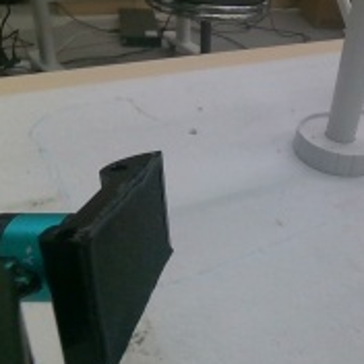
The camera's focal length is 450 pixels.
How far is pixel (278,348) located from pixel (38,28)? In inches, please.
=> ~67.5 in
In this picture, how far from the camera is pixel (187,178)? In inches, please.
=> ~10.5 in
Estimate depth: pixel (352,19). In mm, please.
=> ~239 mm
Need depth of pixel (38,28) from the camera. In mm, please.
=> ~1693 mm
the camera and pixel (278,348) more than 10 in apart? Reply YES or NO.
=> NO
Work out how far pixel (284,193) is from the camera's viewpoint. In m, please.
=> ~0.256 m
